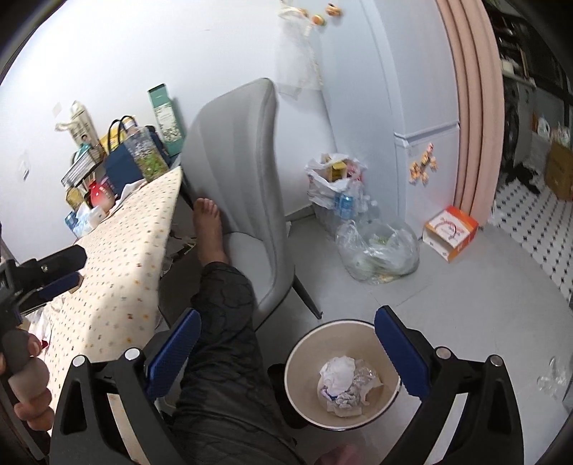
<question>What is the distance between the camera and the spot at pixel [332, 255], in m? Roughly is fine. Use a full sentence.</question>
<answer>The estimated depth of the spot at pixel [332, 255] from the camera is 1.13 m.</answer>
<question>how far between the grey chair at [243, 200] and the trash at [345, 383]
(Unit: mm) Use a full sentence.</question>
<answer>Going straight from the grey chair at [243, 200] to the trash at [345, 383] covers 614 mm.</answer>
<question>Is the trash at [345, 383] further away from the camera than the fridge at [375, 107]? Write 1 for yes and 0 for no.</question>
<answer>0</answer>
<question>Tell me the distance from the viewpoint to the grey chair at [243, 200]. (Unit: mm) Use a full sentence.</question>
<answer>The depth of the grey chair at [243, 200] is 652 mm.</answer>
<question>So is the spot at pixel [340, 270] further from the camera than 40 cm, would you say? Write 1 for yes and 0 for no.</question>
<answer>1</answer>
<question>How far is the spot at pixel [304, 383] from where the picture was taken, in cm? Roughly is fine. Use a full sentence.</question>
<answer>Along the camera's viewing axis, the spot at pixel [304, 383] is 47 cm out.</answer>
